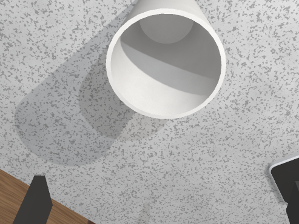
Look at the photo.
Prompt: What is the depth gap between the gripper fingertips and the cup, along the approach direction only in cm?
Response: Approximately 18.3 centimetres

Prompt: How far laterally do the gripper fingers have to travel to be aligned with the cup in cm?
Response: 0.6 centimetres left

